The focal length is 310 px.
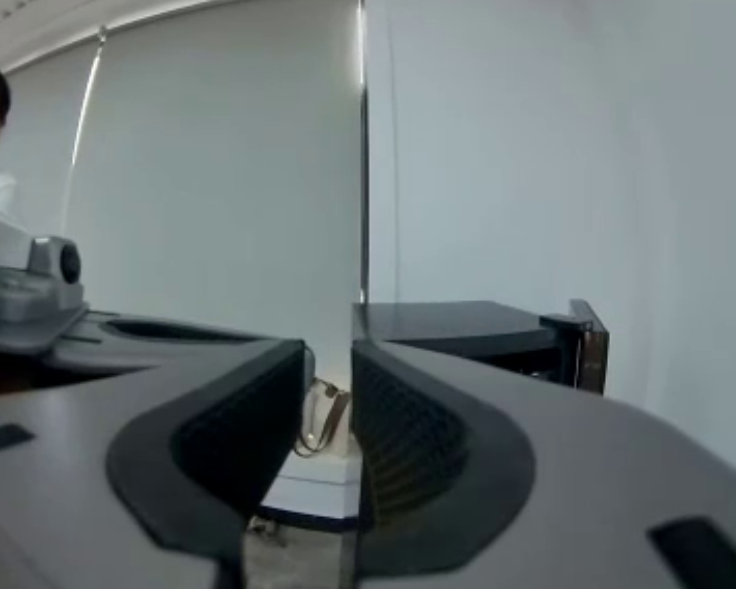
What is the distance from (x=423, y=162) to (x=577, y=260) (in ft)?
2.138

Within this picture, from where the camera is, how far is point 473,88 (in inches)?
38.34

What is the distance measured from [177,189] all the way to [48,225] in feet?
3.280

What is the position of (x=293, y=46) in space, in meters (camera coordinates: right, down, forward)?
(-0.339, -1.155, 1.134)

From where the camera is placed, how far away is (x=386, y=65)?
0.974 metres

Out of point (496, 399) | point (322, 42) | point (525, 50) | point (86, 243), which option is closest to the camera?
point (496, 399)

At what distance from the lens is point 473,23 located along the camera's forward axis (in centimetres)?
93.0

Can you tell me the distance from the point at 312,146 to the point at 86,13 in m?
1.802

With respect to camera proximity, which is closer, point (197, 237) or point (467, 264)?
point (467, 264)

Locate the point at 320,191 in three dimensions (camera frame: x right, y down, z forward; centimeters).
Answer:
(-19.9, -42.6, 125.3)

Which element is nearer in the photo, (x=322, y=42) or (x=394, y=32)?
(x=394, y=32)

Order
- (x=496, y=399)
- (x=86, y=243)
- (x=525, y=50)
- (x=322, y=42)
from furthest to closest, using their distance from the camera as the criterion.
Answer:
1. (x=86, y=243)
2. (x=322, y=42)
3. (x=525, y=50)
4. (x=496, y=399)

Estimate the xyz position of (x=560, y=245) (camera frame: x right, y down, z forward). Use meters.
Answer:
(0.681, -0.135, 1.034)

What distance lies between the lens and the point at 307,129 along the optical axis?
3.952 ft

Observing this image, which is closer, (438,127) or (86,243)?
(438,127)

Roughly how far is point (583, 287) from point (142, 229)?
6.234ft

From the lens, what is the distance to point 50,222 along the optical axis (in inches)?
50.66

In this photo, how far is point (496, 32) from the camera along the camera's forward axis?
93.2 centimetres

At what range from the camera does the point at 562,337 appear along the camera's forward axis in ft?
1.794

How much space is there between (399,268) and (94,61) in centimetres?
224.6

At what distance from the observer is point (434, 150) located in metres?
1.016

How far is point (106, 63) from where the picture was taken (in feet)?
3.751

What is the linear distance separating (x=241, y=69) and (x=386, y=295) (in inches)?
49.52
